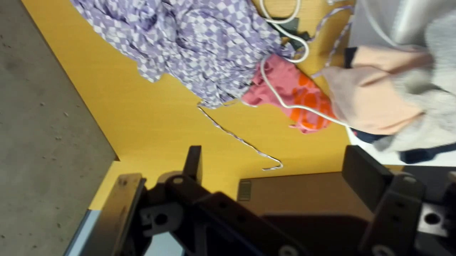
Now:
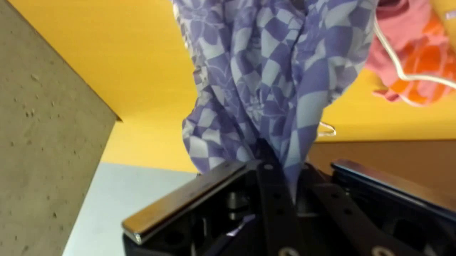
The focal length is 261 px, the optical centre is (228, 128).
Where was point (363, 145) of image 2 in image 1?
[306, 176]
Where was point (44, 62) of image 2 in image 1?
[74, 106]
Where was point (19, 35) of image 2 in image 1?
[62, 87]
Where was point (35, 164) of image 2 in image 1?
[54, 177]
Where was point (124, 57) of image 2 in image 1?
[129, 104]
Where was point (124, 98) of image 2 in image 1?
[124, 138]
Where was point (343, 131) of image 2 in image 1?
[289, 164]
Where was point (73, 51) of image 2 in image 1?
[94, 100]
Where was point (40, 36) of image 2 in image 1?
[74, 89]
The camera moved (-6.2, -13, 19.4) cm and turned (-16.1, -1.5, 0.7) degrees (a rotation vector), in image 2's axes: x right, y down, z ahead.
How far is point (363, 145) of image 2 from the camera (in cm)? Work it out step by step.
In image 1: (306, 176)
Lens distortion: small
Corrected for the turn = (306, 176) rotated by (16.1, 1.5, -0.7) degrees = (313, 101)
Parallax in x = 313 − 363 = -50 px
Pixels from centre = 313 − 228 = 85 px
Depth = (focal length × move right − pixels from centre × move ahead) / parallax = (261 × (-6.2) − 85 × 19.4) / (-50) = (-1618.2 − 1649) / (-50) = -3267.2 / (-50) = 65.3 cm
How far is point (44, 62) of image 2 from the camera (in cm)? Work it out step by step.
In image 1: (74, 106)
Lens distortion: small
Corrected for the turn = (74, 106) rotated by (16.1, 1.5, -0.7) degrees = (73, 31)
Parallax in y = 31 − 62 = -31 px
Pixels from centre = 31 − 128 = -97 px
Depth = (focal length × move down − pixels from centre × move ahead) / parallax = (261 × (-13) − (-97) × 19.4) / (-31) = (-3393 − (-1881.8)) / (-31) = -1511.2 / (-31) = 48.7 cm
